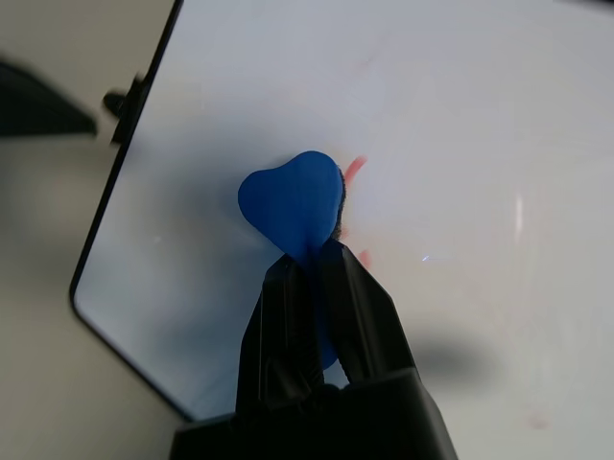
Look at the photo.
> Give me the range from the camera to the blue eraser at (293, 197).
12.6 centimetres
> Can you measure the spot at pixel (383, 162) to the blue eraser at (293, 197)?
4.3 centimetres
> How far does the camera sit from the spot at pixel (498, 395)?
13.8 centimetres
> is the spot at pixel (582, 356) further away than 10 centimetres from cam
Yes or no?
yes
